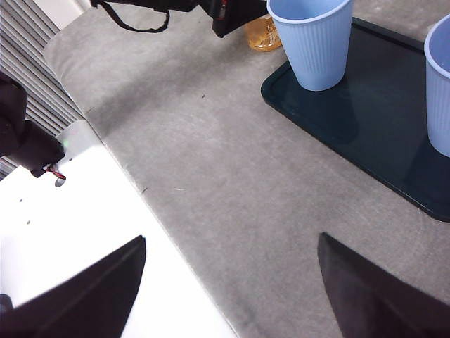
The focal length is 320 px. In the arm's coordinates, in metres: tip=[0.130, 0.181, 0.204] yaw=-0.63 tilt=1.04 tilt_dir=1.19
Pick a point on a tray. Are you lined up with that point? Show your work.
Tray: pixel (370, 117)
Where the gripper would land if lowered straight down: (314, 324)
Error right in the picture ~ 0.088 m
Error up in the picture ~ 0.192 m
Picture right, in the arm's axes = (cos(yaw), sin(yaw)) = (cos(-0.63), sin(-0.63)) = (0.808, -0.589)
Picture up, in the arm's axes = (-sin(yaw), cos(yaw)) = (0.589, 0.808)
Move = error right * picture right + error up * picture up = 0.088 * (0.808, -0.589) + 0.192 * (0.589, 0.808) = (0.184, 0.103) m
Goal = tip + move = (0.130, 0.181) + (0.184, 0.103) = (0.314, 0.284) m
Length of the move = sqrt(0.184**2 + 0.103**2) = 0.211 m
Lined up (within 0.02 m)? 0.211 >= 0.02, so no
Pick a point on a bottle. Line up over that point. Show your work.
Bottle: pixel (263, 39)
Where the gripper would land if lowered straight down: (314, 324)
Error right in the picture ~ -0.012 m
Error up in the picture ~ 0.350 m
Picture right, in the arm's axes = (cos(yaw), sin(yaw)) = (cos(-0.63), sin(-0.63)) = (0.808, -0.589)
Picture up, in the arm's axes = (-sin(yaw), cos(yaw)) = (0.589, 0.808)
Move = error right * picture right + error up * picture up = -0.012 * (0.808, -0.589) + 0.350 * (0.589, 0.808) = (0.196, 0.290) m
Goal = tip + move = (0.130, 0.181) + (0.196, 0.290) = (0.326, 0.471) m
Length of the move = sqrt(0.196**2 + 0.290**2) = 0.350 m
Already lined up (within 0.02 m)? 0.350 >= 0.02, so no
